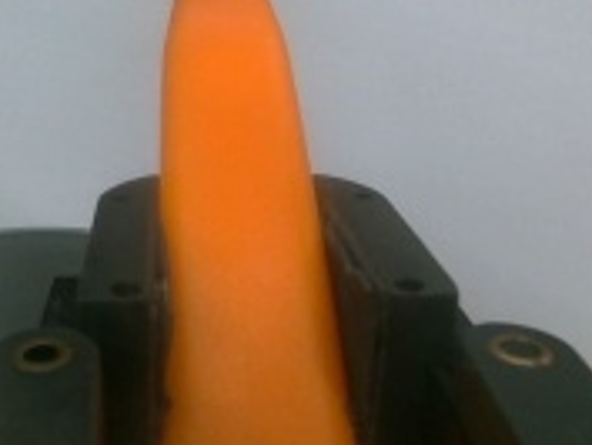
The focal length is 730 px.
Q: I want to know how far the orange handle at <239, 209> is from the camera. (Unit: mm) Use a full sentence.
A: The distance between the lens and the orange handle at <239, 209> is 97mm.
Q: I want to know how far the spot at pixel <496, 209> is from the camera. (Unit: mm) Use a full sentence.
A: The distance between the lens and the spot at pixel <496, 209> is 265mm.
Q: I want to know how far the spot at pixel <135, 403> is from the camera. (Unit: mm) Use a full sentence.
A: The distance between the lens and the spot at pixel <135, 403> is 77mm.
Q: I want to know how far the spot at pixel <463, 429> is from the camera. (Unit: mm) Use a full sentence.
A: The distance between the lens and the spot at pixel <463, 429> is 74mm.
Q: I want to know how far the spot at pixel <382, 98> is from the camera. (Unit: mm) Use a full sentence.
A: The distance between the lens and the spot at pixel <382, 98> is 307mm.
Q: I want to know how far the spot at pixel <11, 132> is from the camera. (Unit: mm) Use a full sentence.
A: The distance between the lens and the spot at pixel <11, 132> is 281mm.
